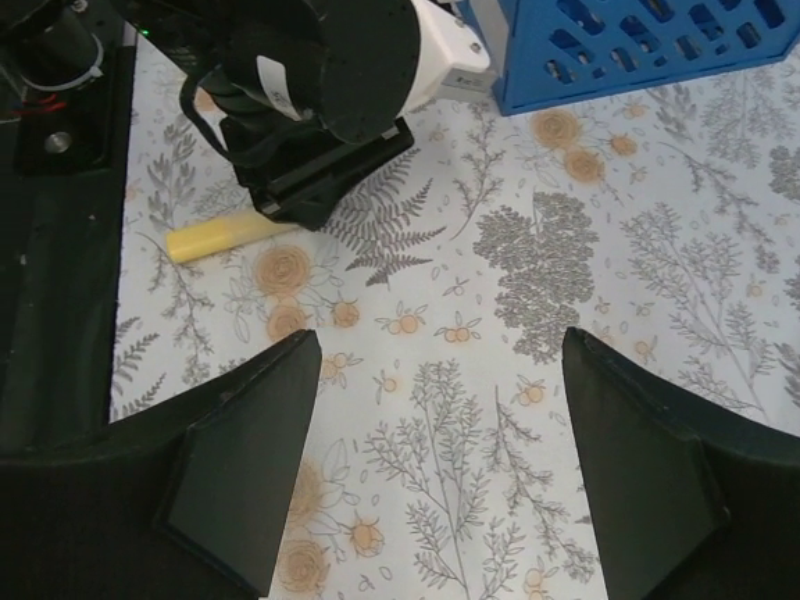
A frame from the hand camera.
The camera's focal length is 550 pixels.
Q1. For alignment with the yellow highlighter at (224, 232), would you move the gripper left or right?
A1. Left

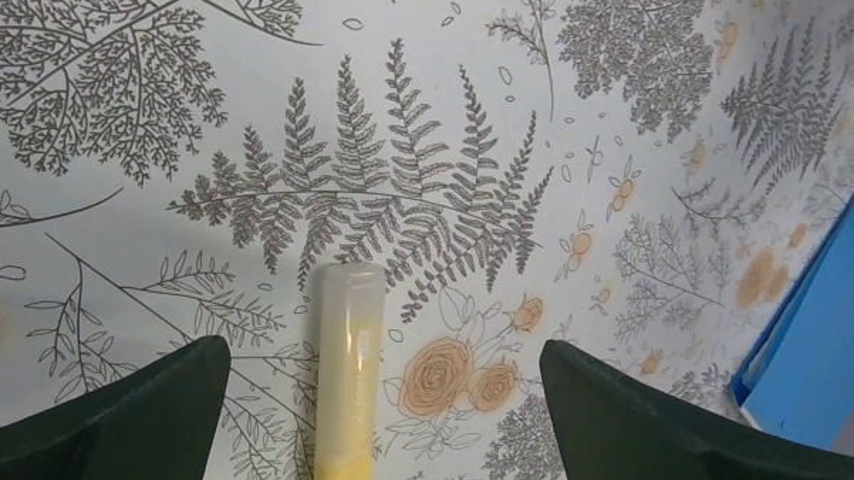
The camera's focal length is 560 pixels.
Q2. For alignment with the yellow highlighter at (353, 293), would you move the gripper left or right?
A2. Left

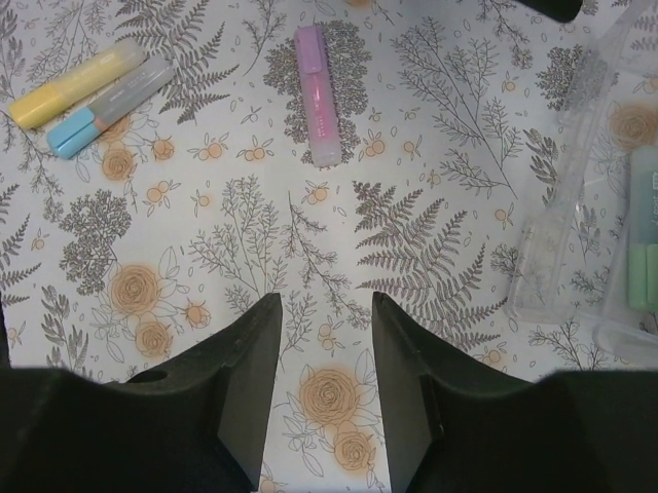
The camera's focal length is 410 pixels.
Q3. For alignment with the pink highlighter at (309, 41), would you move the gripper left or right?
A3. Left

